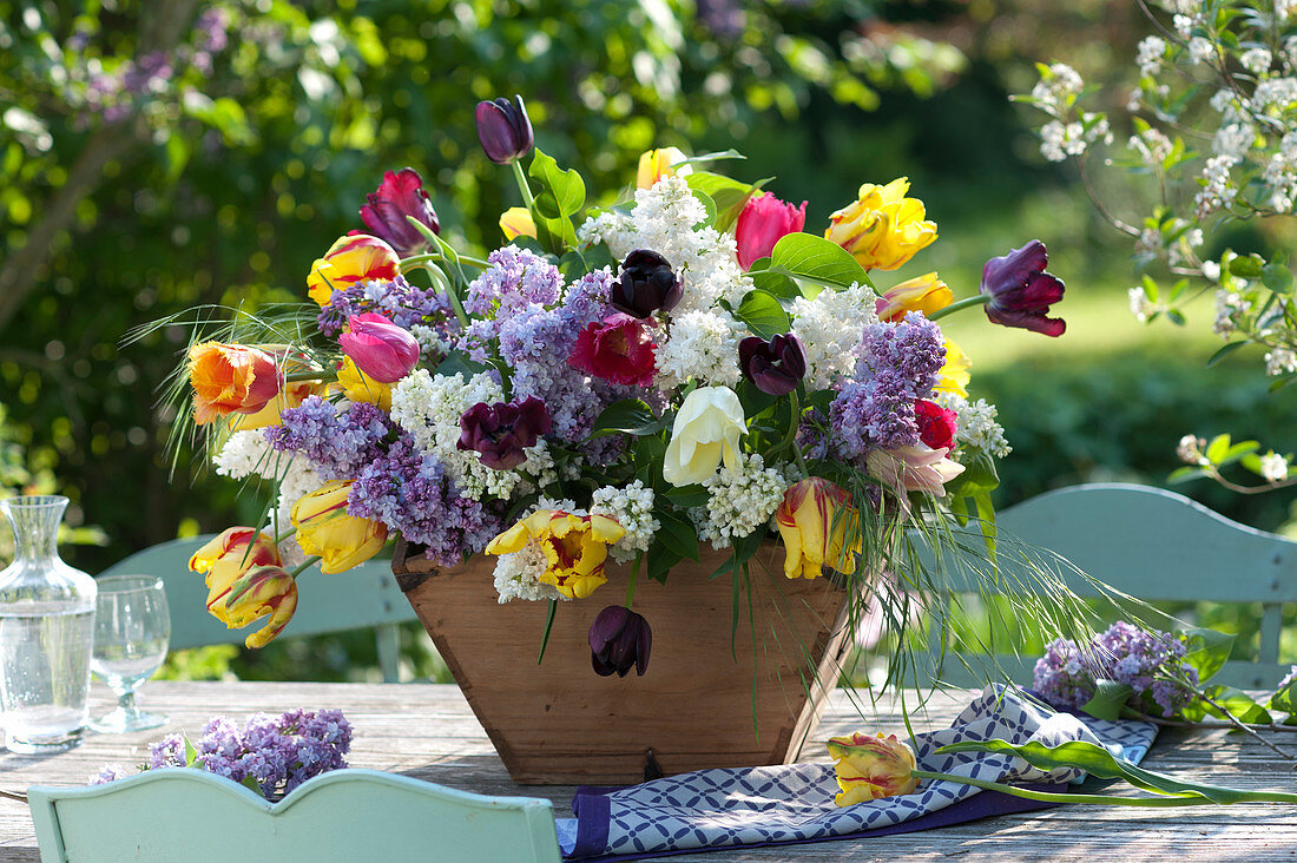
Looking at this photo, what's the depth of the flower bouquet located at x=613, y=436, in centimetres? Leave out the unit.
138
Give me the range from the camera to the wooden trug container located at x=676, y=678. Answer in centimetres. Leave out the unit.
144
Compared with the lilac sprig on table located at x=256, y=749, is the spot at pixel x=96, y=728 closer to the camera? True or false?
False.
Determine whether the folded cloth napkin located at x=812, y=789 is positioned at a distance of less than 80cm from the camera. True or false?
False.
Tell me how far into the scene the drinking glass located at x=129, y=645 sits, measured from the camera. Answer in centimetres. Leave out the unit.
166
